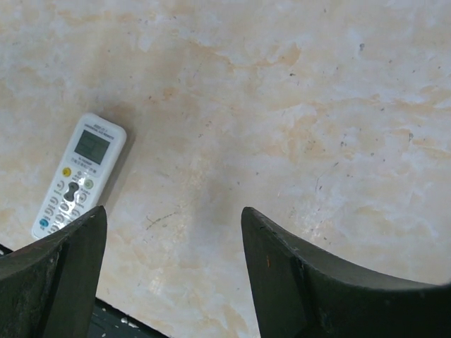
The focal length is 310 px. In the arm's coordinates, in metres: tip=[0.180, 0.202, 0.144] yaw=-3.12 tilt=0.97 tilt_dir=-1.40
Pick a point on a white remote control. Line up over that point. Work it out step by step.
White remote control: pixel (97, 140)
Spot straight below the gripper: (206, 205)
Offset right in the image ≈ -0.097 m
Offset up in the image ≈ 0.058 m
Image right, in the arm's axes = (cos(yaw), sin(yaw)) = (cos(-3.12), sin(-3.12)) = (-1.000, -0.022)
Image up, in the arm's axes = (-sin(yaw), cos(yaw)) = (0.022, -1.000)
Move = offset right · image right + offset up · image up = -0.097 · (-1.000, -0.022) + 0.058 · (0.022, -1.000) = (0.098, -0.056) m
Goal = tip + move = (0.180, 0.202) + (0.098, -0.056) = (0.278, 0.146) m
Length of the move = √(0.098² + (-0.056)²) = 0.113 m
Lined up before moving (within 0.02 m)? 0.113 ≥ 0.02, so no
